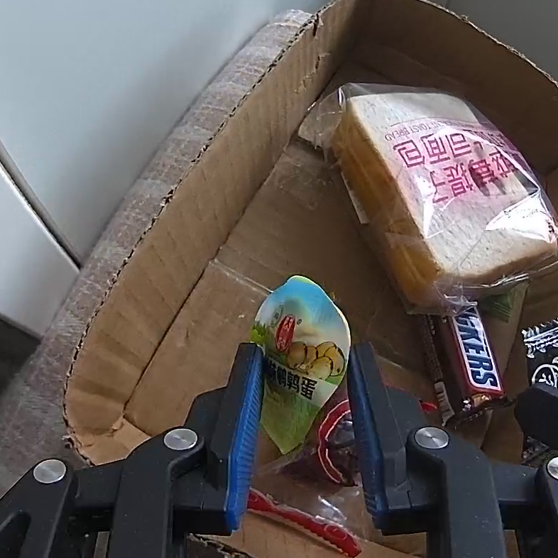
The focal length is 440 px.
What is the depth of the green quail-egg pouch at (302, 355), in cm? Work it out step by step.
Physical size ≈ 4.0 cm
Edges: (293, 276), (310, 424)
Size in the image = √((310 − 293)² + (424 − 276)²) = 149 px
Distance from the camera = focal length × physical size ÷ size in the image = 440 × 4.0 ÷ 149 = 11.8 cm
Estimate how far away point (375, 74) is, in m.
0.257
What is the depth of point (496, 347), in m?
0.202
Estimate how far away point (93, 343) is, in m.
0.116
